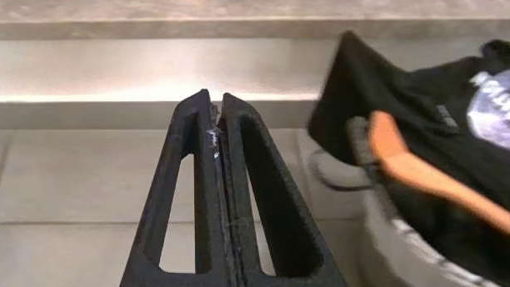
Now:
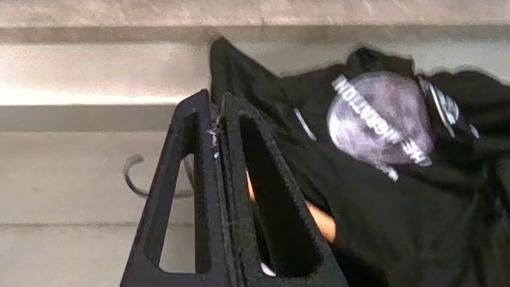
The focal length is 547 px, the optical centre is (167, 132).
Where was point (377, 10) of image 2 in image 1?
[478, 5]
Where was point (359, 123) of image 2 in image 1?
[501, 116]
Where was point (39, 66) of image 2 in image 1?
[131, 61]
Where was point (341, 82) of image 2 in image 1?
[481, 75]
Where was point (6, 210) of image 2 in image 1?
[101, 208]
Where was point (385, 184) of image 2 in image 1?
out of view
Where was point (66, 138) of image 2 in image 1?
[151, 135]
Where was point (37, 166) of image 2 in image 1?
[126, 163]
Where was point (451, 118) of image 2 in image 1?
out of view
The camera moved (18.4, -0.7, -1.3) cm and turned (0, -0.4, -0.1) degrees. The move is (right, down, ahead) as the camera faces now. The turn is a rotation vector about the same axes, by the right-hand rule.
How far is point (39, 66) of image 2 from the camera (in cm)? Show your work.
In image 1: (131, 61)
Lens distortion: small
Corrected for the turn = (131, 61) rotated by (0, 0.4, 0.1) degrees = (135, 61)
Parallax in x = 135 − 39 = 96 px
Pixels from centre = 135 − 167 = -32 px
Depth = (focal length × move right − pixels from centre × move ahead) ÷ parallax = (547 × 18.4 − (-32) × (-1.3)) ÷ 96 = (10064.8 − 41.6) ÷ 96 = 10023.2 ÷ 96 = 104.4 cm
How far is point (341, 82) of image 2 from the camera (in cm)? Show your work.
In image 1: (481, 75)
Lens distortion: small
Corrected for the turn = (481, 75) rotated by (0, 0.4, 0.1) degrees = (486, 75)
Parallax in x = 486 − 341 = 145 px
Pixels from centre = 486 − 167 = 319 px
Depth = (focal length × move right − pixels from centre × move ahead) ÷ parallax = (547 × 18.4 − 319 × (-1.3)) ÷ 145 = (10064.8 − (-414.7)) ÷ 145 = 10479.5 ÷ 145 = 72.3 cm
